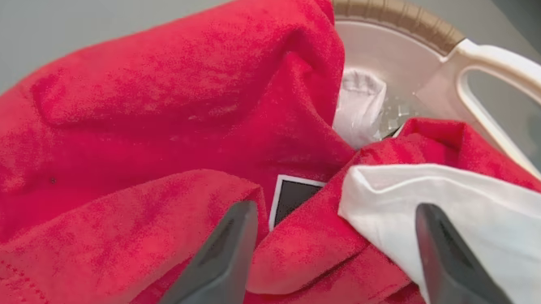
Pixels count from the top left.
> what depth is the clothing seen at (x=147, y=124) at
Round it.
15 centimetres
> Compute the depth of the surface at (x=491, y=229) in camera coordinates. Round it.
13 centimetres
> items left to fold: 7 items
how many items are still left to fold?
7 items
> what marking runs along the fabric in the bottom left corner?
a line of stitching
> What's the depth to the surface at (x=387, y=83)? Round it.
19 centimetres
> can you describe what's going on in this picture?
a gripper with two dark fingers is hovering over a pile of red and white fabric. the pile is in and around a pale basket with a tan rim and a handle, on a plain grey surface.
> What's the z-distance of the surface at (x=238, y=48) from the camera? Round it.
15 centimetres
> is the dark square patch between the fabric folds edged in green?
no, its edging is white
